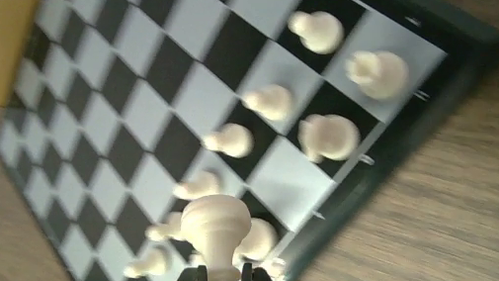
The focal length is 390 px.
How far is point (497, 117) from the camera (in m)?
0.142
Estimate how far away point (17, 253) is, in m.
0.378
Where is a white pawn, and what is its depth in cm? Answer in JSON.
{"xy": [233, 140], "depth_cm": 18.3}
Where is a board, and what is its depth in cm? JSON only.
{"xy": [165, 10], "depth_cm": 21.8}
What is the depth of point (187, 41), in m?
0.209
